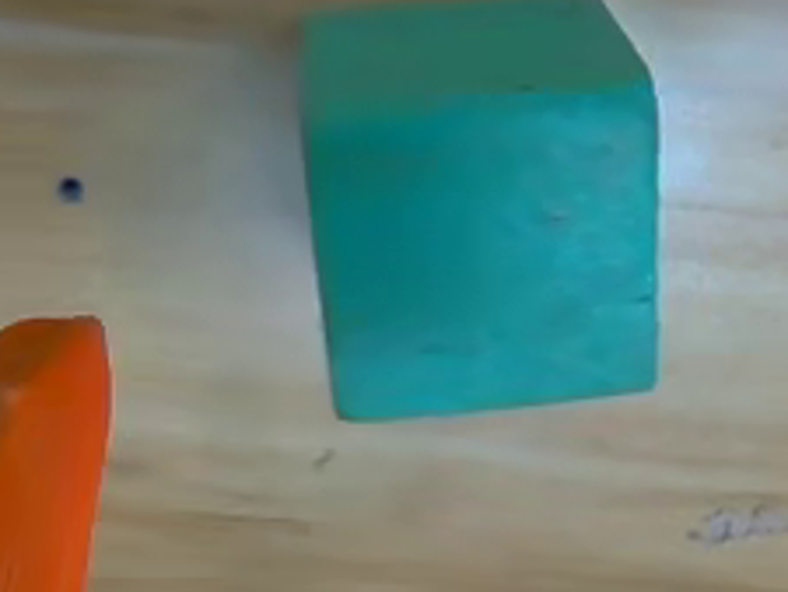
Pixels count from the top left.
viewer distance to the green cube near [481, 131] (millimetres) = 154
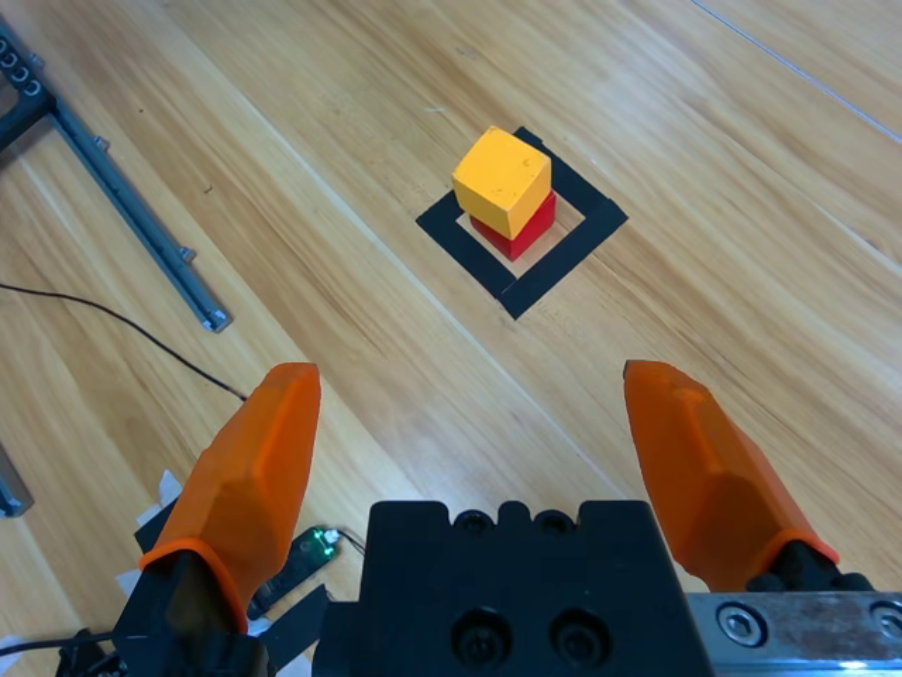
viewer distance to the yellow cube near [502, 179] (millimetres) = 300
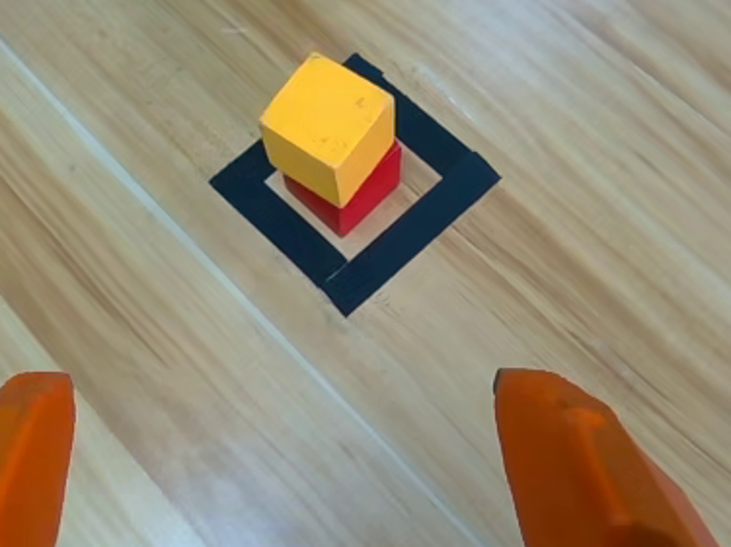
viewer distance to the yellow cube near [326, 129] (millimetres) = 303
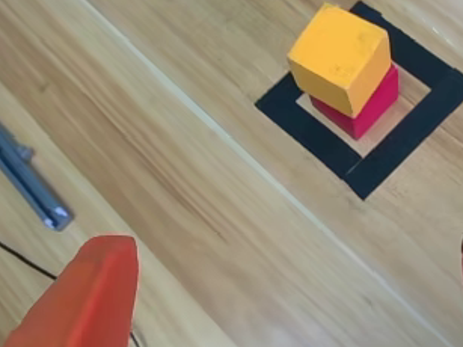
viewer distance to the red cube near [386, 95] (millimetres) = 364
